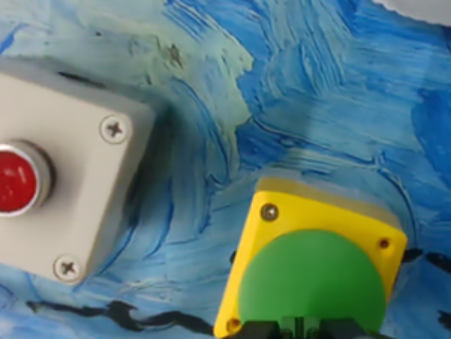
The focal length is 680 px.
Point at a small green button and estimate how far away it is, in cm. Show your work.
Location: (312, 278)
Edges: (244, 273), (380, 283)
Size in pixels = √((380 − 244)² + (283 − 273)²) = 136 px
Actual size ≈ 5.4 cm
Depth = focal length × actual size / size in pixels = 680 × 5.4 / 136 = 27.0 cm
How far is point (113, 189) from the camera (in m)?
0.265
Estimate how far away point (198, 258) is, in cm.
35.0
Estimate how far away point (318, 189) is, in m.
0.317
